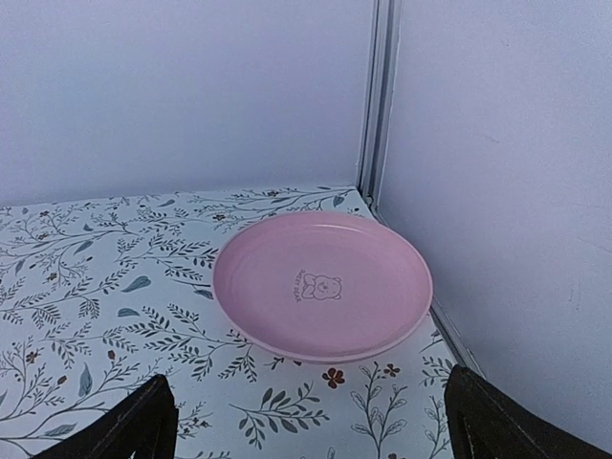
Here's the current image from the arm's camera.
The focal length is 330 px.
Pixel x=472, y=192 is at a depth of 289 mm.
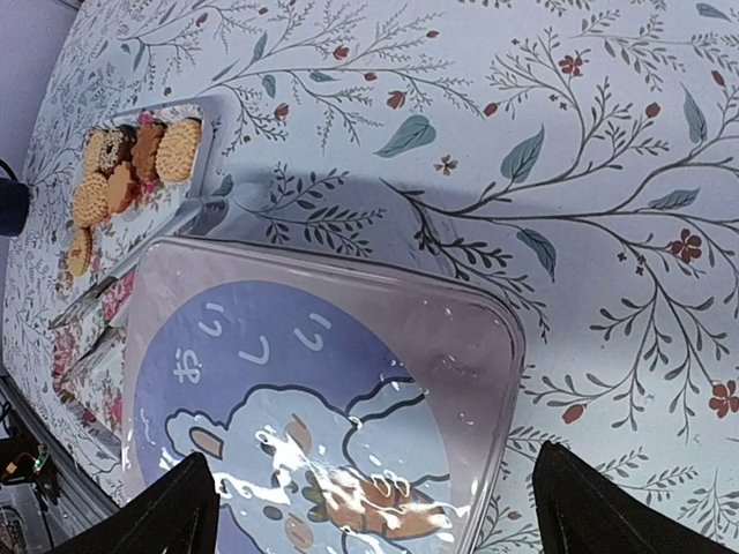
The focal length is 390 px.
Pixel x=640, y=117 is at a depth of 150 mm.
